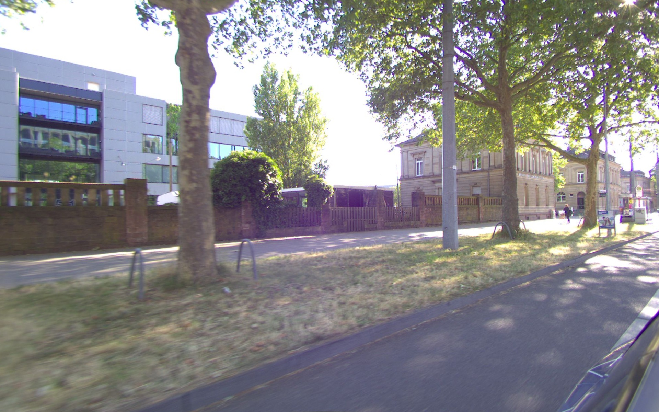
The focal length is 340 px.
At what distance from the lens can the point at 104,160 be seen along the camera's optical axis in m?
41.4

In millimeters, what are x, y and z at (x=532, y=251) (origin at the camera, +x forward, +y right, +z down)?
(10003, 6081, 1400)

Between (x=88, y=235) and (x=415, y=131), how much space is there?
645 inches

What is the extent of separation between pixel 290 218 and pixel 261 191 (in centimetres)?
239

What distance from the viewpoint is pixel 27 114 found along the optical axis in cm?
3922

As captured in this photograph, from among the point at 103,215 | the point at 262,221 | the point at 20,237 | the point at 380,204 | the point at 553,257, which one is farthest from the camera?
the point at 380,204

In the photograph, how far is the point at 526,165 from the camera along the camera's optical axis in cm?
3908

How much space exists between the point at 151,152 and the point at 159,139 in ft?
6.93

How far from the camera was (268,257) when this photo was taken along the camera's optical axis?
382 inches

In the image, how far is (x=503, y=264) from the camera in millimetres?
7864

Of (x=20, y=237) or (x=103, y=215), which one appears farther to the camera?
(x=103, y=215)

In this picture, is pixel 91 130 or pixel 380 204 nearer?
pixel 380 204

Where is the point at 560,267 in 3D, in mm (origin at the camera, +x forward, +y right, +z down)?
(7957, 5498, 1466)

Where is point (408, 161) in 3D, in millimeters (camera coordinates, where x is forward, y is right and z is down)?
(43549, 10665, -4989)

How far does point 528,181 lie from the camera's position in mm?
38347

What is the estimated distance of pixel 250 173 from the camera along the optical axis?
1636 centimetres

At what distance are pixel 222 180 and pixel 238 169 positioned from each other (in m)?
0.89

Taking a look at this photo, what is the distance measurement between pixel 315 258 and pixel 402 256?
2.39 m

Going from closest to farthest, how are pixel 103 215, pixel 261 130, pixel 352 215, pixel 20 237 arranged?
pixel 20 237 → pixel 103 215 → pixel 352 215 → pixel 261 130

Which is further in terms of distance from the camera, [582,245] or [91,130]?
[91,130]

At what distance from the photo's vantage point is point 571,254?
9.15m

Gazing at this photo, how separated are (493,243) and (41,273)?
44.6 ft

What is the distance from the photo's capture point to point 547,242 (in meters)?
12.7
